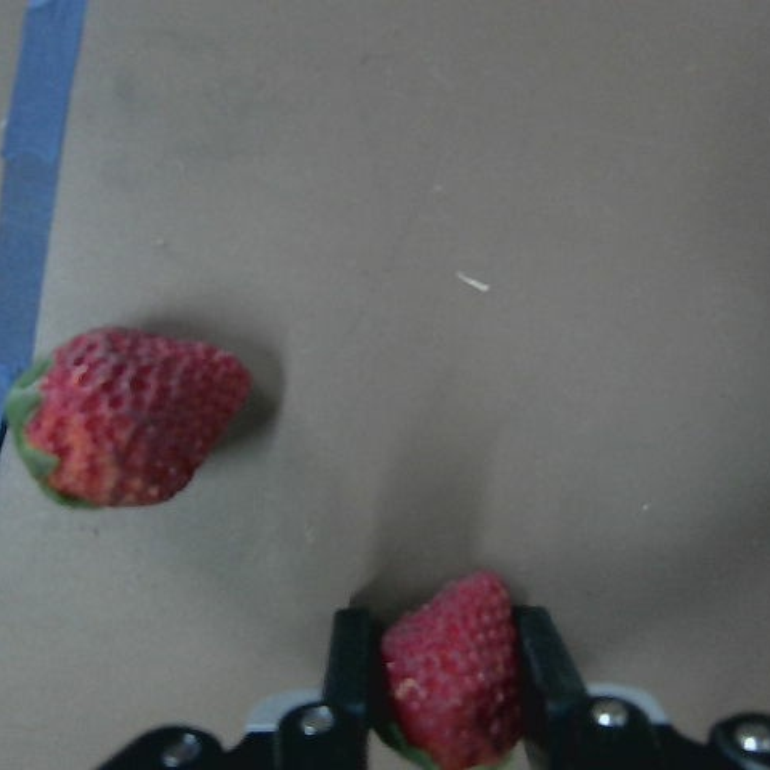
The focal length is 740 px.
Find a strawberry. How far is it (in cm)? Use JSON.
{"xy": [116, 417], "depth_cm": 11.9}
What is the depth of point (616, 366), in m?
0.144
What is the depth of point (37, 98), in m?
0.135
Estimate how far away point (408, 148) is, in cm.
13.6
